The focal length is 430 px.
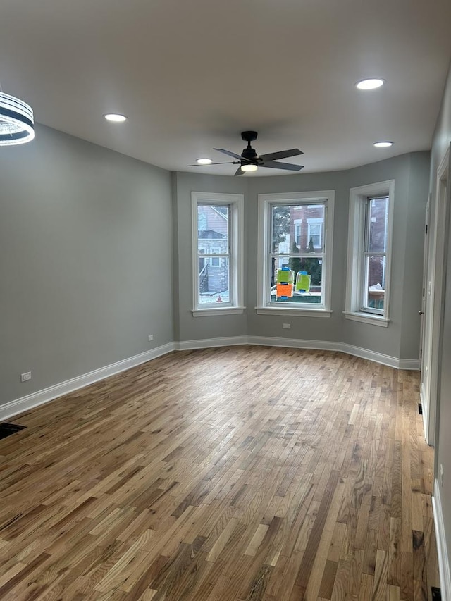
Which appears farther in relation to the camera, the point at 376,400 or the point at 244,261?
the point at 244,261

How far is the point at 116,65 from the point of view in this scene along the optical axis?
281 centimetres

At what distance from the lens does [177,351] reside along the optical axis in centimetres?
660

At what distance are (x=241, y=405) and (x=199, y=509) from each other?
179 centimetres

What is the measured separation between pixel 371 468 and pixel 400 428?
0.85 m

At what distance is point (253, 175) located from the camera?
6.72 m

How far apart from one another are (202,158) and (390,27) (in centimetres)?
335

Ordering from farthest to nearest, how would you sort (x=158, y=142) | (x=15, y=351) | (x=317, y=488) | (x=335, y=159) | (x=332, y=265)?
(x=332, y=265), (x=335, y=159), (x=158, y=142), (x=15, y=351), (x=317, y=488)

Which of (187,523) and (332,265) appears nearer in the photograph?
(187,523)

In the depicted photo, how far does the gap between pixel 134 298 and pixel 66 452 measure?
2.72 metres

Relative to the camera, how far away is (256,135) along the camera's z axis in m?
4.35

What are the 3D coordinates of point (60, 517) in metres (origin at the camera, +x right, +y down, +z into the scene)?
(-0.95, 1.25, 2.47)

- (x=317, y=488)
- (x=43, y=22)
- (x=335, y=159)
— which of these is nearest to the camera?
(x=43, y=22)

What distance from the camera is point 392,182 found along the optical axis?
558cm

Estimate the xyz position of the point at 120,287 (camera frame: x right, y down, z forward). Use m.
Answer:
(-1.33, -0.17, 5.40)

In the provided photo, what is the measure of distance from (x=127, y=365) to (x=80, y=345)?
98 centimetres

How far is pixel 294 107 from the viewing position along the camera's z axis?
11.7ft

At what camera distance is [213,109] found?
363cm

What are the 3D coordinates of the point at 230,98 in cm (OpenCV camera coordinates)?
(4, -159, 337)

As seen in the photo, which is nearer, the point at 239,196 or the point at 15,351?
the point at 15,351

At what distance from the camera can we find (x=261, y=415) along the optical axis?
404 cm

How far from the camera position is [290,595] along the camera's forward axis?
1.90 metres

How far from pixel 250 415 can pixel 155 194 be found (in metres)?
3.52
